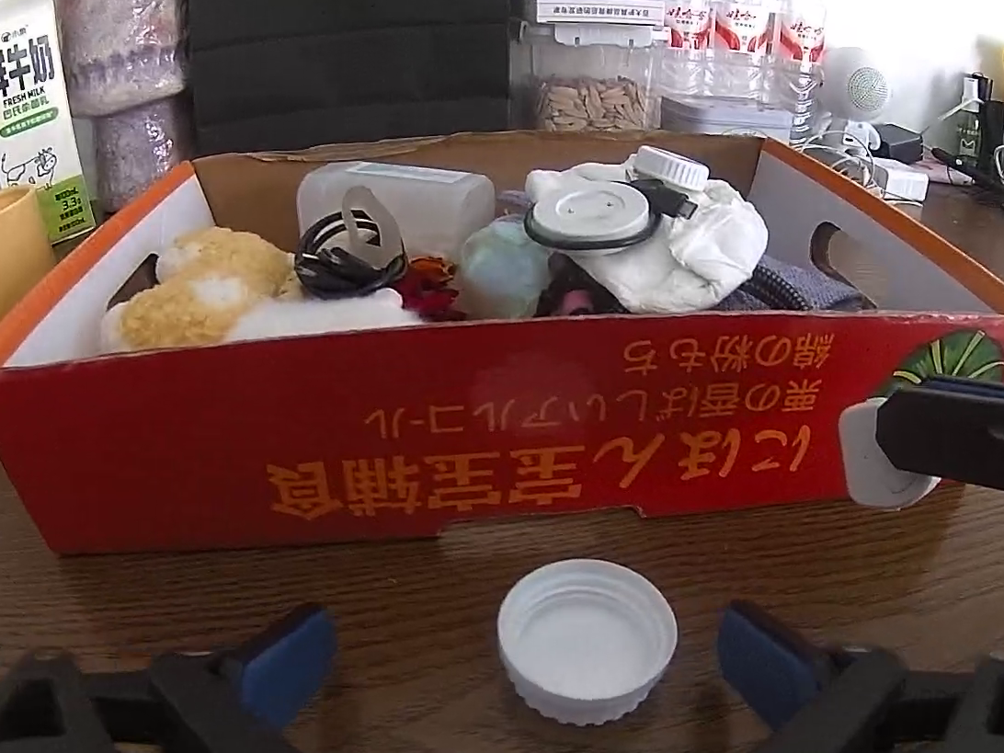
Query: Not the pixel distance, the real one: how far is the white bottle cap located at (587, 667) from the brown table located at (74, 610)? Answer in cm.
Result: Approx. 15.0 cm
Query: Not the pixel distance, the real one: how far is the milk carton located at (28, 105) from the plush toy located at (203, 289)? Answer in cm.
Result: Approx. 38.4 cm
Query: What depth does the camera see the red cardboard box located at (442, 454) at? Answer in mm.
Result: Approx. 175 mm
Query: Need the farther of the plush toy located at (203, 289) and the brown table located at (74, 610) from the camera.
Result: The plush toy
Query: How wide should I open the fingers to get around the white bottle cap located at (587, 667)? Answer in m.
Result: Approx. 0.041 m
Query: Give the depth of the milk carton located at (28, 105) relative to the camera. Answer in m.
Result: Approx. 0.373 m
